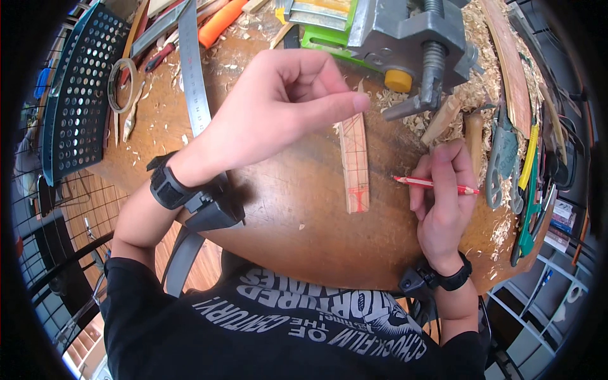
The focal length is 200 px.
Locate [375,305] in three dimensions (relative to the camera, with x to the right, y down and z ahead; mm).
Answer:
(92, 155, 219)

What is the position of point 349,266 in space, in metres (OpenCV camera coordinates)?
(0.052, 0.094, 0.227)

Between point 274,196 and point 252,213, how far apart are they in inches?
1.31

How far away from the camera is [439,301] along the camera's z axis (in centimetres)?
22.6

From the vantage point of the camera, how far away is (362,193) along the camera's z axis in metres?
0.193

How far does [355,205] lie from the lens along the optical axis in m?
0.196

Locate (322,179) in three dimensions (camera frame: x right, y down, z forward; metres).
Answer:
(0.015, -0.012, 0.203)

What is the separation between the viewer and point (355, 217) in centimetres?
21.2

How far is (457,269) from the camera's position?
0.524 ft

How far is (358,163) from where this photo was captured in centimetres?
18.6

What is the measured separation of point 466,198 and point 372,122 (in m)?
0.121

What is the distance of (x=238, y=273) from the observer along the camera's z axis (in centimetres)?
28.5

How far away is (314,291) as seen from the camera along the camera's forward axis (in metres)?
0.269

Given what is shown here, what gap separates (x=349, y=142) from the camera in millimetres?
182

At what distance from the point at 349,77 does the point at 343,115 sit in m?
0.091
